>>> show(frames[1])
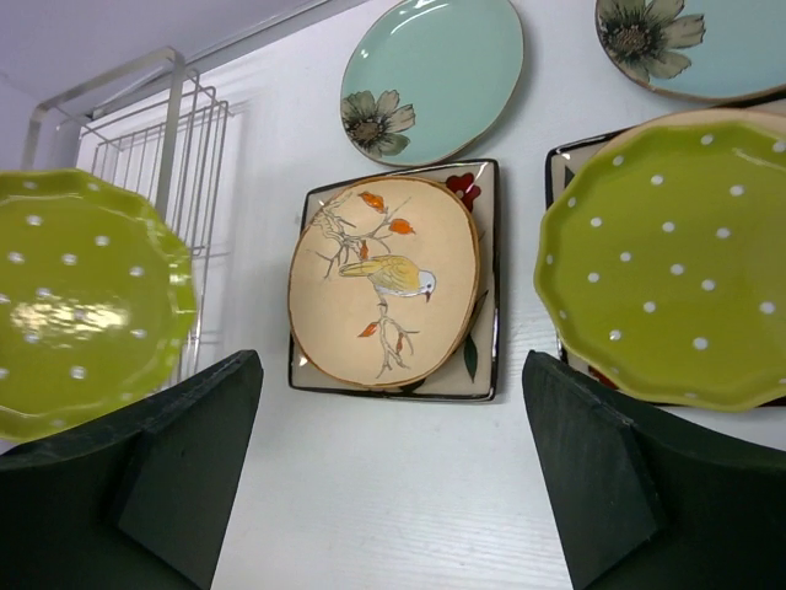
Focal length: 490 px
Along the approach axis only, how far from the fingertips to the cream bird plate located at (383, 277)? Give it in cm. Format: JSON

{"answer_cm": 22.3}

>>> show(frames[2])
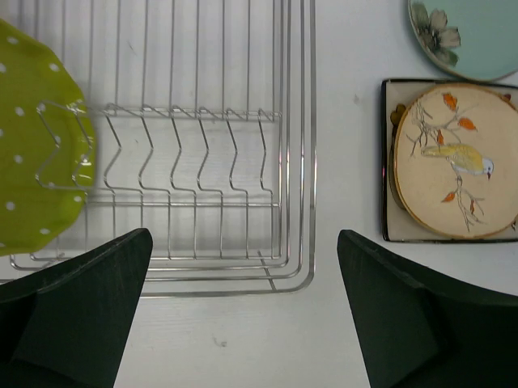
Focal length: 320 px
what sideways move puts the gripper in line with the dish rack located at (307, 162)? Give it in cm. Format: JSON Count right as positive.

{"right_cm": 7.0}

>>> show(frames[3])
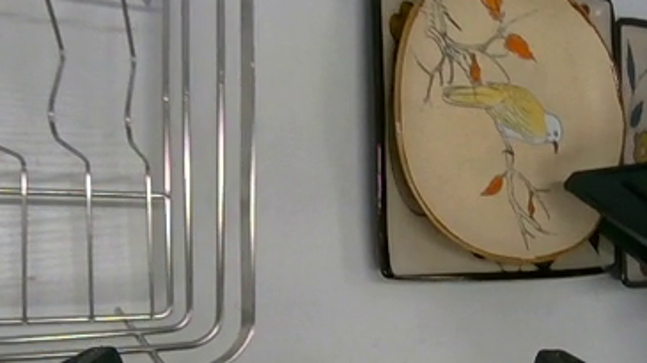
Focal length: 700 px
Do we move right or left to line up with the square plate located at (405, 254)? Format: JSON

{"answer": "right"}

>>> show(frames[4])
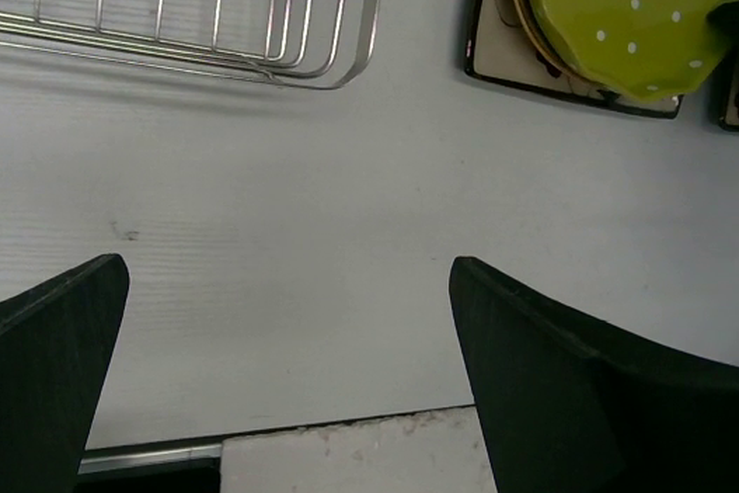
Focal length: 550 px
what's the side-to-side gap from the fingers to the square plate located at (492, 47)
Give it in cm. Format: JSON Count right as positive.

{"right_cm": 12.7}

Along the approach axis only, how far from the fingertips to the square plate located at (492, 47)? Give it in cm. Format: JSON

{"answer_cm": 22.9}

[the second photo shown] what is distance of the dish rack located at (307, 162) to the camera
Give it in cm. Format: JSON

{"answer_cm": 40.3}

